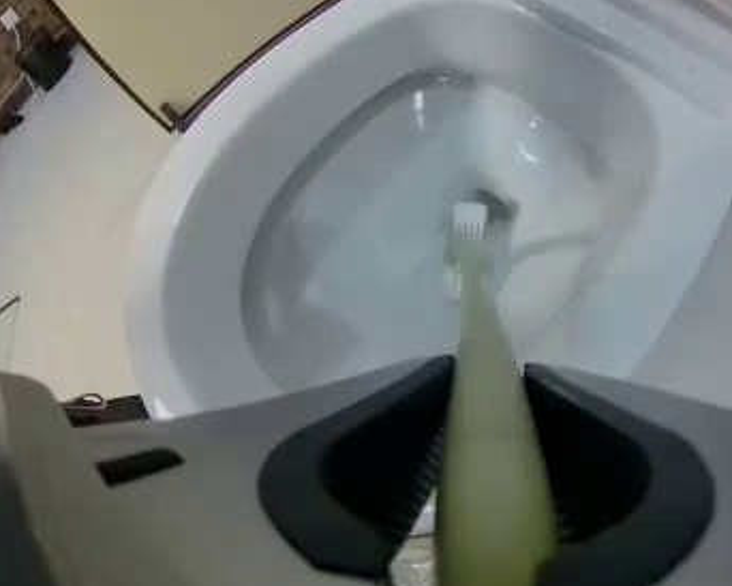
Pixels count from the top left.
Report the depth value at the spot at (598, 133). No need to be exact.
About 21 cm
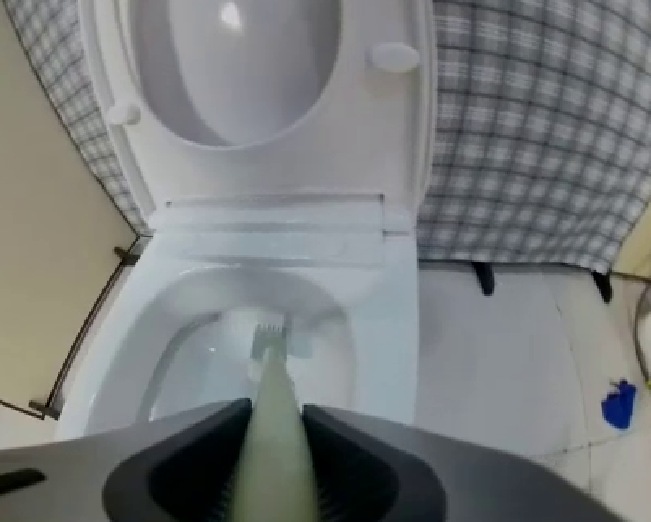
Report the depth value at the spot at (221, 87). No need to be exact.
About 24 cm
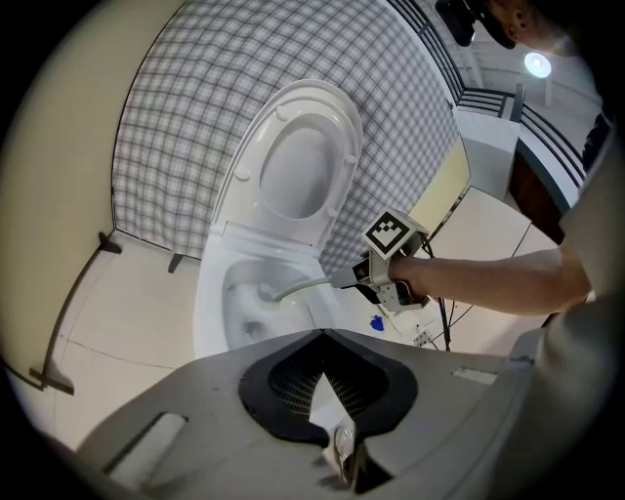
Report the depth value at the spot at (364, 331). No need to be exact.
About 97 cm
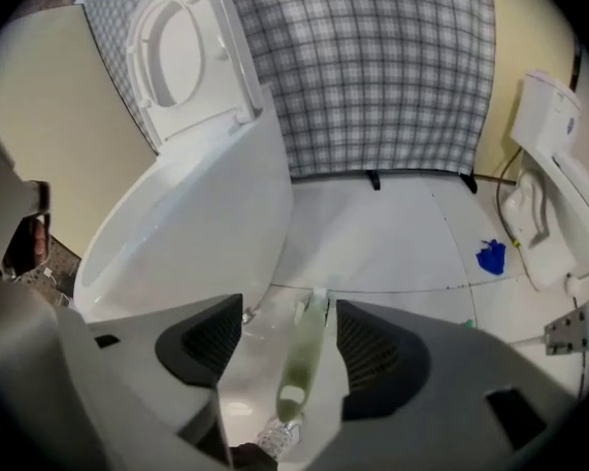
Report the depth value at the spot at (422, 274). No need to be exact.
About 42 cm
